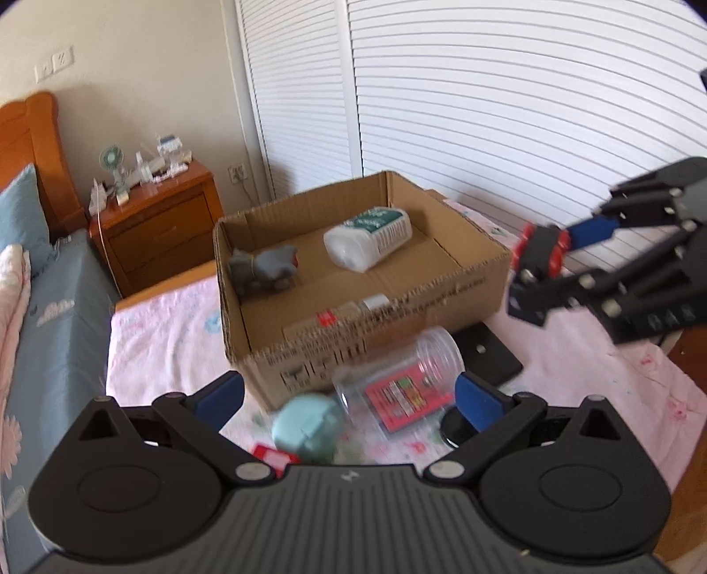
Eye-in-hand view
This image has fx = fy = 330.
1. Which is farther away in this picture, the surface at column 318, row 148 or the surface at column 231, row 119?
surface at column 231, row 119
2. how far past the surface at column 563, row 339 is the surface at column 160, row 56, depth-wise
Answer in cm. Leave out the unit.
62.0
3. How much is the distance from the surface at column 120, row 307 to the surface at column 462, row 369 (cm)? Leave out the unit.
45.1
4. What's the camera's distance to the surface at column 368, row 358 (cm)? Leave out the unit.
26.6
5. Need depth of the surface at column 120, row 307 from the camera. Answer in cm. Leave out the unit.
39.5
